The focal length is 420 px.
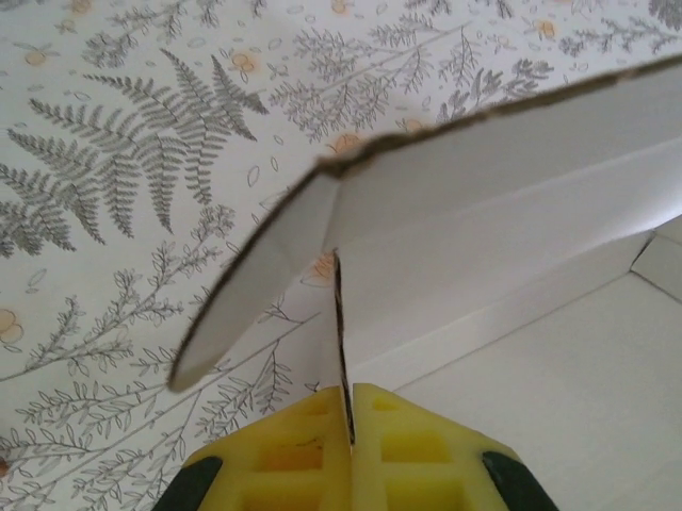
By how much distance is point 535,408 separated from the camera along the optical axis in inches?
8.39

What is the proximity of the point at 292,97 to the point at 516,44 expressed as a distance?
0.168 meters

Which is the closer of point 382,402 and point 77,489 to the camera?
point 382,402

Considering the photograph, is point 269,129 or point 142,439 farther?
point 269,129

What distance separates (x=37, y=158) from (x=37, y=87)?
42 millimetres

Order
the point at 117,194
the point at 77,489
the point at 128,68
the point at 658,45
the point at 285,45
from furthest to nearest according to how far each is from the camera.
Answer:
the point at 658,45 → the point at 285,45 → the point at 128,68 → the point at 117,194 → the point at 77,489

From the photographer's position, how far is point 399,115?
25.1cm

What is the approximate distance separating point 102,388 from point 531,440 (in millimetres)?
202

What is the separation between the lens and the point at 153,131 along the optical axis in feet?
0.716

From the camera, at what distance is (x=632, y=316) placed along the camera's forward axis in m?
0.241

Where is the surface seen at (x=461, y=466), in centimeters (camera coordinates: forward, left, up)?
(6.0, -1.7, -3.1)

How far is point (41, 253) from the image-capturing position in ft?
0.619

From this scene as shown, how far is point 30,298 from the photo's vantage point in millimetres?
182

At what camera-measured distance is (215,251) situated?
0.669 ft

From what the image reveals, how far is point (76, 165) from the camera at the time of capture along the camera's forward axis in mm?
205

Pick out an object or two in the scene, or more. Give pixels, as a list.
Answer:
- paper box (512, 223)

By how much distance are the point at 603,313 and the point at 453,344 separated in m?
0.099

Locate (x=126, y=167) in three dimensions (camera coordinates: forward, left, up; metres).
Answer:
(0.209, 0.111, 0.045)
